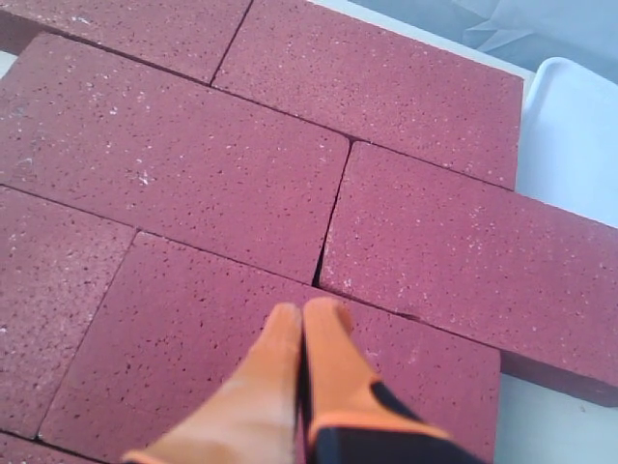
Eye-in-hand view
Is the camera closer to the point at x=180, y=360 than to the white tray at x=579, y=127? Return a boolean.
true
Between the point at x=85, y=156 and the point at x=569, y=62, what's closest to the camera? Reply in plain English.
The point at x=85, y=156 is closer.
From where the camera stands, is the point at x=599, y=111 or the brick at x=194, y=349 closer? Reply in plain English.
The brick at x=194, y=349.
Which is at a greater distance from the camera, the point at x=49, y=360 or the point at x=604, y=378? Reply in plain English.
The point at x=604, y=378, by depth.
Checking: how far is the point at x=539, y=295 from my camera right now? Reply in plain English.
Looks like 31.8cm.
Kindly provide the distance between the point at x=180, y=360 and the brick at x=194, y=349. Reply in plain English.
Roughly 0.9cm in a straight line.
